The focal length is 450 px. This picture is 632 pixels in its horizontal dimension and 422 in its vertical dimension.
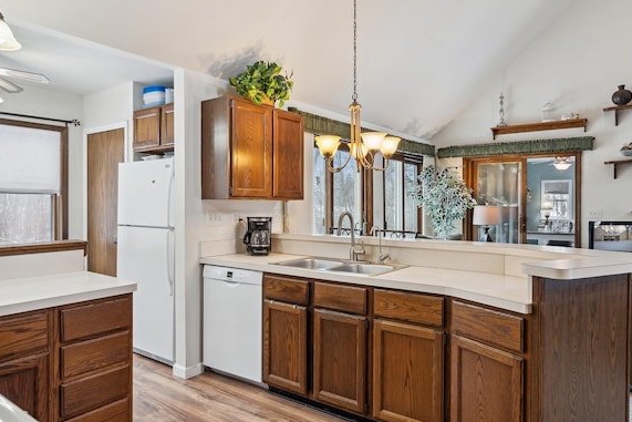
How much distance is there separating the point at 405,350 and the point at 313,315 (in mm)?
632

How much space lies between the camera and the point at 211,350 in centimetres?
340

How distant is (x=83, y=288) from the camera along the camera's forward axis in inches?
85.0

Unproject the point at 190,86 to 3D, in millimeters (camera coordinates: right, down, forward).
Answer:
(-965, -954, 3467)

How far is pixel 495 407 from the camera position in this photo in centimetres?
212

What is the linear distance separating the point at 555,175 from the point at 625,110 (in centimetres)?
118

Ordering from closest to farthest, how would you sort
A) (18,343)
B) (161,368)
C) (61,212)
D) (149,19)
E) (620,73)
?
(18,343) → (149,19) → (161,368) → (61,212) → (620,73)

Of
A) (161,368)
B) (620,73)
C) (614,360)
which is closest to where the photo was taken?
(614,360)

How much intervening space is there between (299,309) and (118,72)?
8.79ft

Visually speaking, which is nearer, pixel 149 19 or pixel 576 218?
pixel 149 19

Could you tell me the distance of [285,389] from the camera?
3011 mm

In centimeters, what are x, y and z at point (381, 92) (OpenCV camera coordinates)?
(77, -141, 541)

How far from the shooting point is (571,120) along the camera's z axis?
6327 millimetres

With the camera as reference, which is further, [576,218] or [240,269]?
[576,218]

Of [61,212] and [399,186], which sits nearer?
[61,212]

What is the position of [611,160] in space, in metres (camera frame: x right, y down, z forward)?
(3.97, -0.68, 6.20)

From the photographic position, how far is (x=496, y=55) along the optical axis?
248 inches

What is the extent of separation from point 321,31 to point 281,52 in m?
0.42

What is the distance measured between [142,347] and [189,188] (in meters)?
1.47

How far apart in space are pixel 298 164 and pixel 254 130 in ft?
1.95

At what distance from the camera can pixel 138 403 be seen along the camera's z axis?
2933 mm

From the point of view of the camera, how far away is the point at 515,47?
6.47 metres

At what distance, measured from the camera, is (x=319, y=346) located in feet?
9.30
